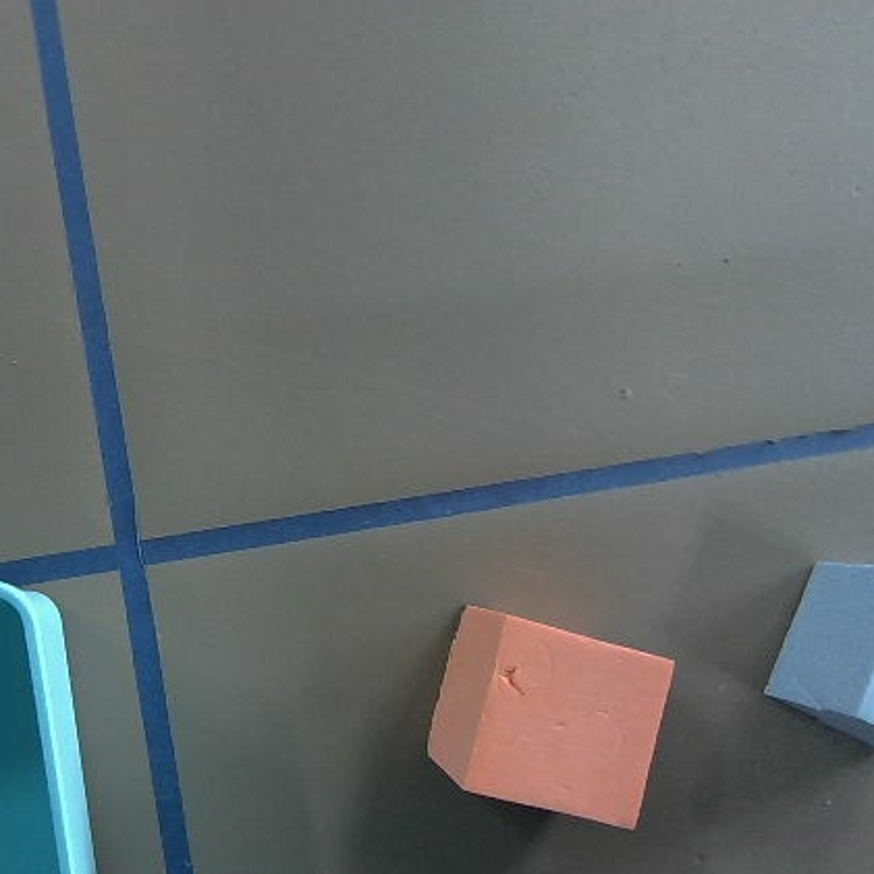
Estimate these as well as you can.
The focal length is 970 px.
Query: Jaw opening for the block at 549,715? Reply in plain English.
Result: The true width of the block at 549,715 is 3.1 inches.
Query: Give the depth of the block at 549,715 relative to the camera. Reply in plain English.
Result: The estimated depth of the block at 549,715 from the camera is 12.9 inches.
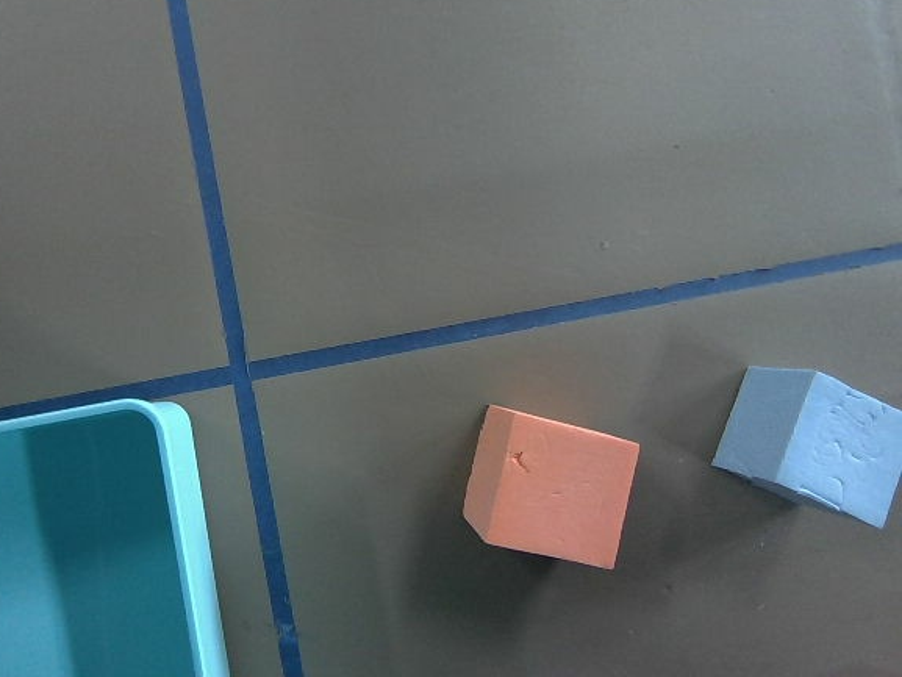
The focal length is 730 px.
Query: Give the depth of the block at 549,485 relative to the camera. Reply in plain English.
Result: The estimated depth of the block at 549,485 from the camera is 13.2 inches.
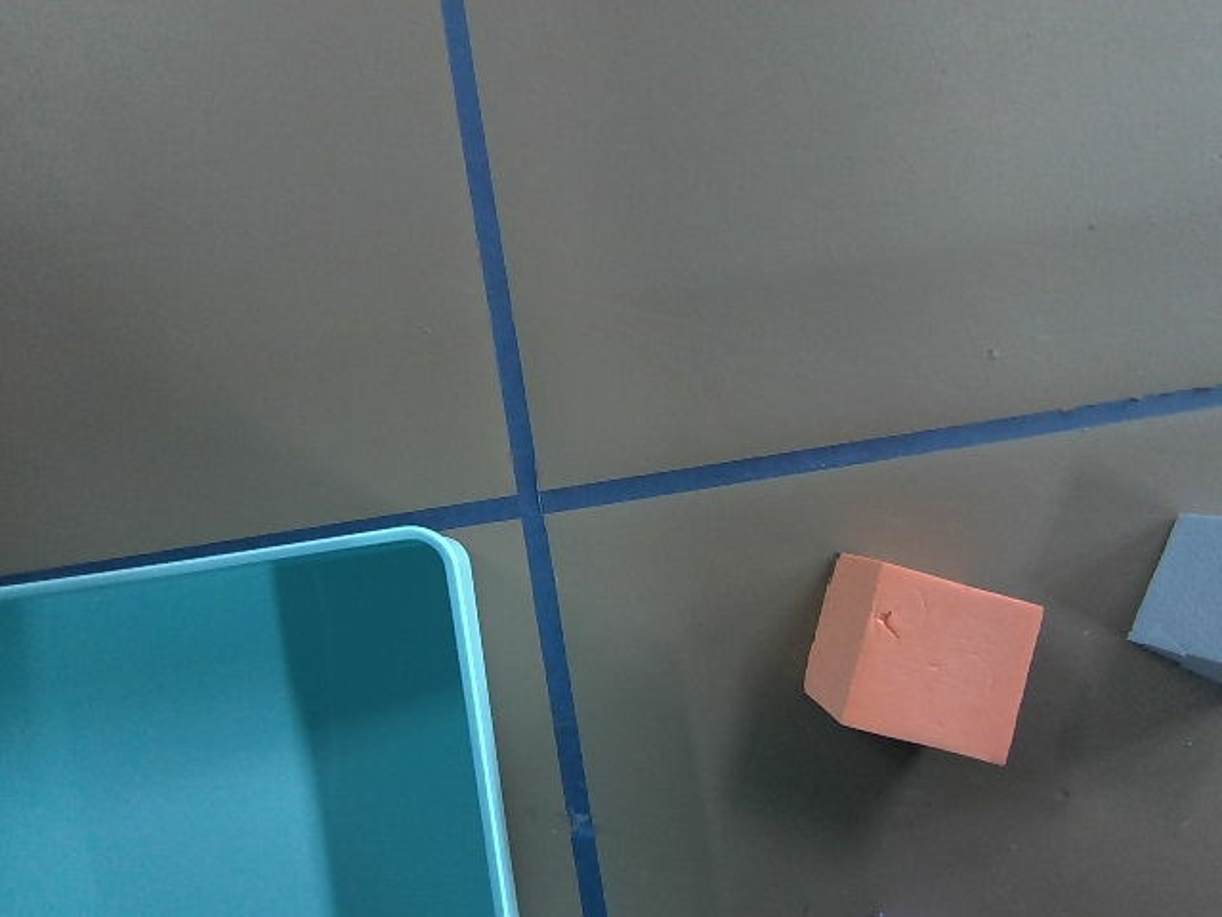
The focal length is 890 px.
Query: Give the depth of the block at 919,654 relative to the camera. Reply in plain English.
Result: The estimated depth of the block at 919,654 from the camera is 12.6 inches.
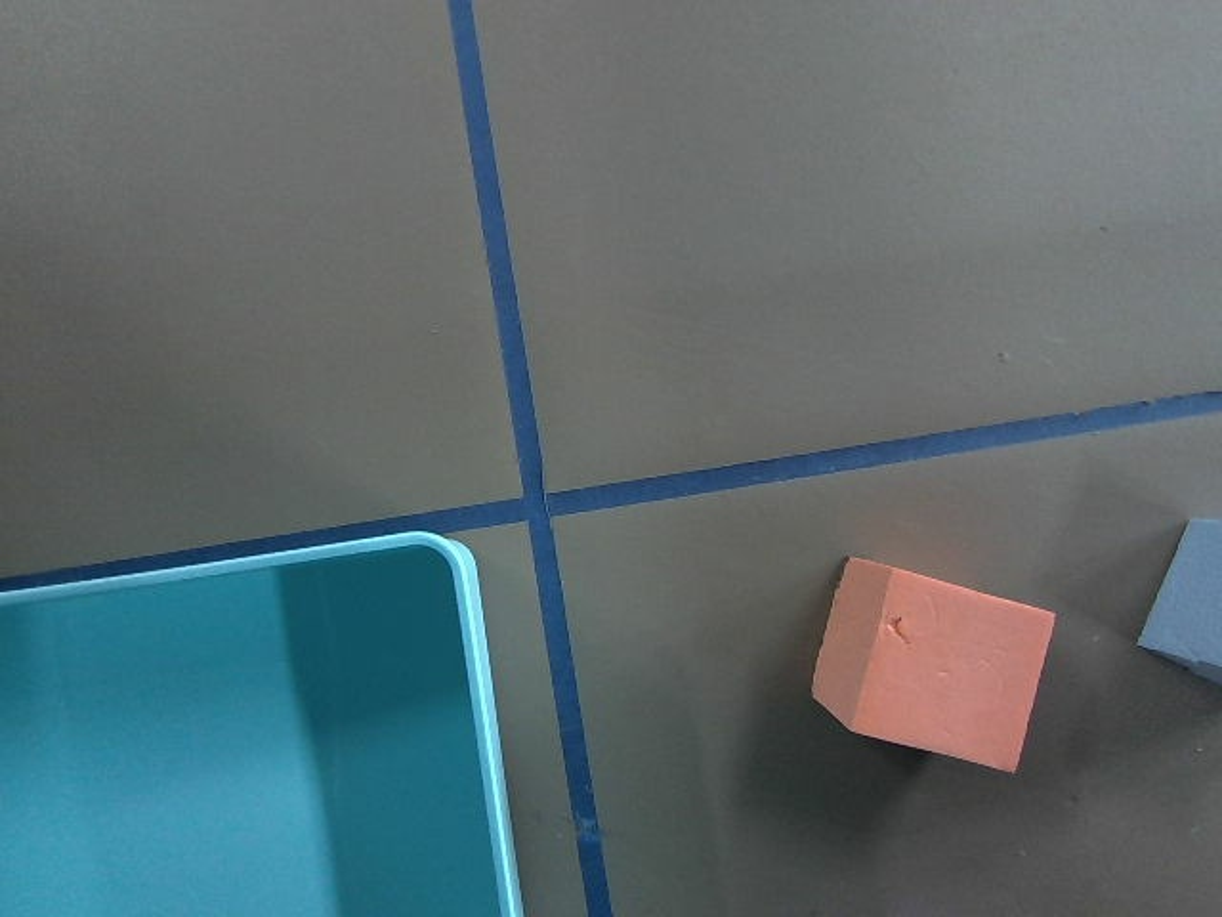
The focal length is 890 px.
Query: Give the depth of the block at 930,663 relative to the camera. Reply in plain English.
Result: The estimated depth of the block at 930,663 from the camera is 12.5 inches.
